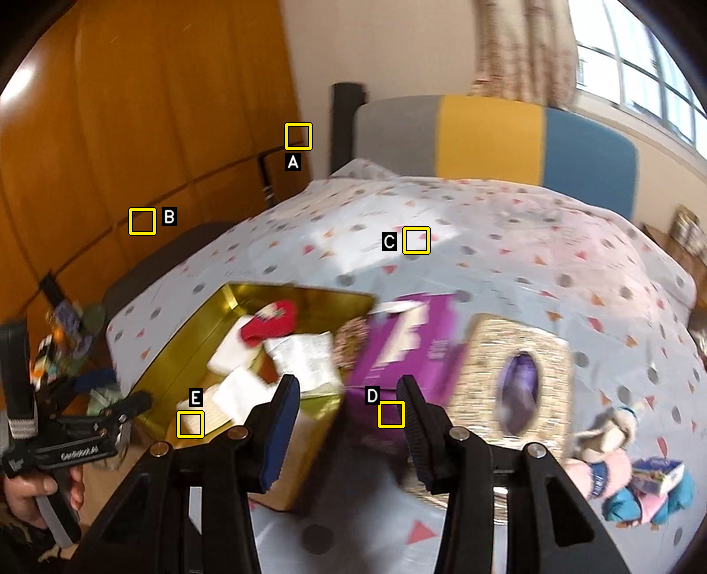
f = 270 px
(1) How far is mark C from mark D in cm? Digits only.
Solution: 43.7
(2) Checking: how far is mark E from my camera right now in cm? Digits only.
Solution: 26.0
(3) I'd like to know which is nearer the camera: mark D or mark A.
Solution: mark D
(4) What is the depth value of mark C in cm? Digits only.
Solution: 54.1
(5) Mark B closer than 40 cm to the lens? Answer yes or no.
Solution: No
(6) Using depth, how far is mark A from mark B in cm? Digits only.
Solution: 100.4
